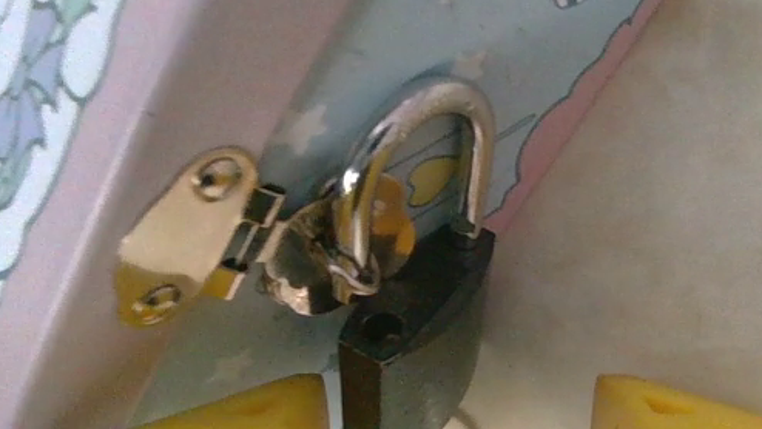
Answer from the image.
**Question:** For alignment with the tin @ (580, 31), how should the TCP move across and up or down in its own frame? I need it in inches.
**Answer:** right 0.7 inches, up 2.1 inches

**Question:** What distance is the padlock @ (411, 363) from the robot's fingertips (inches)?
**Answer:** 0.6 inches

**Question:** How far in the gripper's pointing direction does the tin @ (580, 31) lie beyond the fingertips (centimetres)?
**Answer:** 2.1 centimetres

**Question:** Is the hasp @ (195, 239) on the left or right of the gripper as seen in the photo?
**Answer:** left

